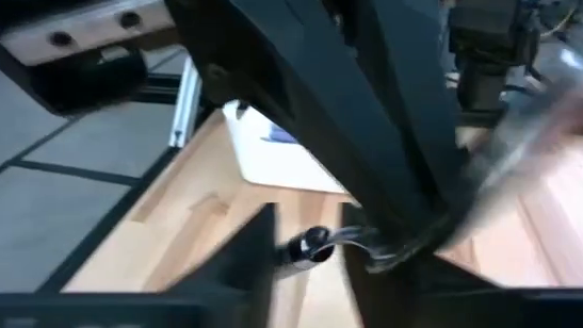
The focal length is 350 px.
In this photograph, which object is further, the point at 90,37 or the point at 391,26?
the point at 90,37

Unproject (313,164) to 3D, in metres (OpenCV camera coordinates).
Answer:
(0.021, 0.000, 0.337)

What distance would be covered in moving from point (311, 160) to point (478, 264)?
0.538 feet

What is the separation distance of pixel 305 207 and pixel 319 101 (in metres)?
0.282

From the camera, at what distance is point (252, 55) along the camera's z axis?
0.303 ft

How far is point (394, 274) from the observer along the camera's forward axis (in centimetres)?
7.0

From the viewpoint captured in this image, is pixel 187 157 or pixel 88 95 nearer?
pixel 88 95

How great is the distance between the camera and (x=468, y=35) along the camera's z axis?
399 millimetres

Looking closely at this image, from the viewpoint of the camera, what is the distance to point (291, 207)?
0.341m

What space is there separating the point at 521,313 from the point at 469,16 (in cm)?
42.5

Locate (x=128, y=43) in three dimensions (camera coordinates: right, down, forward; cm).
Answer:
(-4.8, -3.6, 10.0)

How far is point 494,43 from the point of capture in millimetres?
390

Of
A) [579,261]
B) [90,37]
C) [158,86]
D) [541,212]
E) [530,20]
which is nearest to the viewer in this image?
[90,37]

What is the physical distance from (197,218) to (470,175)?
0.303 m

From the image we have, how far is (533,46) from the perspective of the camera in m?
0.388

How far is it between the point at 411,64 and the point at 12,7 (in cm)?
10.5

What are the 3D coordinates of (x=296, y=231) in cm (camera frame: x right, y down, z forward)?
(0.4, 6.1, 31.4)

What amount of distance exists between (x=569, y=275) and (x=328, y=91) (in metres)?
0.308

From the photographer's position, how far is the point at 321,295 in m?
0.262

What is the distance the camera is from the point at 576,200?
0.337 meters

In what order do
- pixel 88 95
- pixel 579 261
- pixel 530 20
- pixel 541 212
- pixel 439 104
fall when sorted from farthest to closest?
1. pixel 530 20
2. pixel 541 212
3. pixel 579 261
4. pixel 88 95
5. pixel 439 104

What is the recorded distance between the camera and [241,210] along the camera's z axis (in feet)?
1.114

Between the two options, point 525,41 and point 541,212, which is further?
point 525,41
